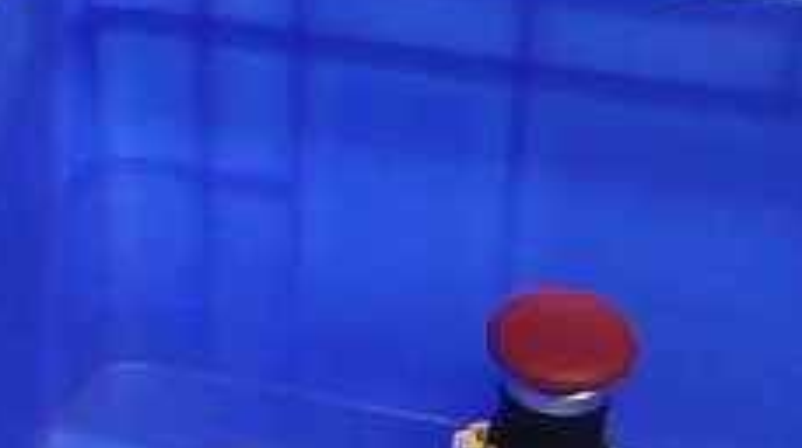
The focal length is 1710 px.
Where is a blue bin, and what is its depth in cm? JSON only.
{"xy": [183, 190], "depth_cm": 50.1}
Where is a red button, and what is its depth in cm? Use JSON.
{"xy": [565, 341], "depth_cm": 42.9}
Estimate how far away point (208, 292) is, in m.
0.52
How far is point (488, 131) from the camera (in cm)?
45.9
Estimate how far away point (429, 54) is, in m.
0.46
